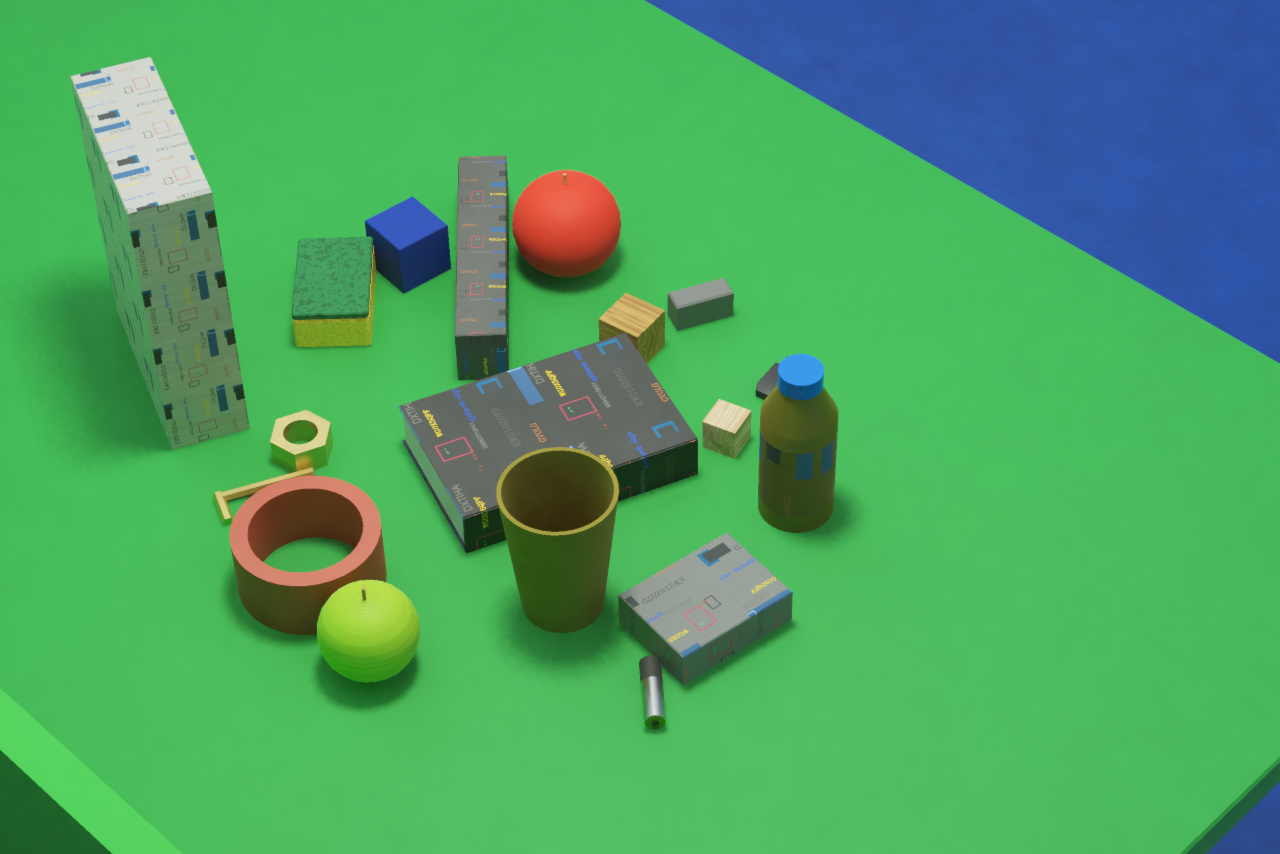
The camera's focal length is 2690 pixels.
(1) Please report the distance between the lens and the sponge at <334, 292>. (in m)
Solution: Approximately 1.95 meters
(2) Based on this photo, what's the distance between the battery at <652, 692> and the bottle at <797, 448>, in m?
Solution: Approximately 0.19 meters
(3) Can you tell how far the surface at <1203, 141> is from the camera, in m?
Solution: Approximately 3.26 meters
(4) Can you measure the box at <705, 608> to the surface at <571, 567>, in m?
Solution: Approximately 0.10 meters
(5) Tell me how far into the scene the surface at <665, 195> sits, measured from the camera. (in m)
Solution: Approximately 2.08 meters
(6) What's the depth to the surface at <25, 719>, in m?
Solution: Approximately 1.15 meters
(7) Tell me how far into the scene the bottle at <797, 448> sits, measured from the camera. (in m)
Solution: Approximately 1.77 meters
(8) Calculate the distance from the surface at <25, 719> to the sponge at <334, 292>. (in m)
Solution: Approximately 0.84 meters
